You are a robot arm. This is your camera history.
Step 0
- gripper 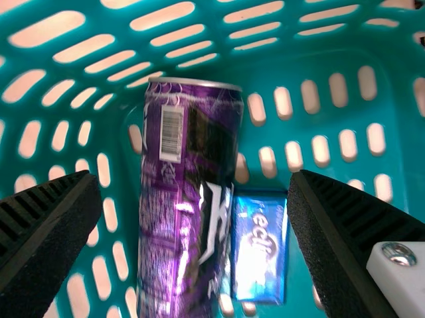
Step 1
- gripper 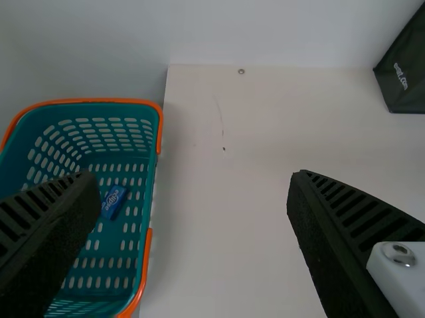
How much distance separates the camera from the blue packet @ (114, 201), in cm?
approximately 57.6 cm

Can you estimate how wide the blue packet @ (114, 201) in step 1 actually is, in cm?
approximately 3.9 cm

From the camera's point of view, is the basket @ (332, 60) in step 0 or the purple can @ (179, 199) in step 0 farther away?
the basket

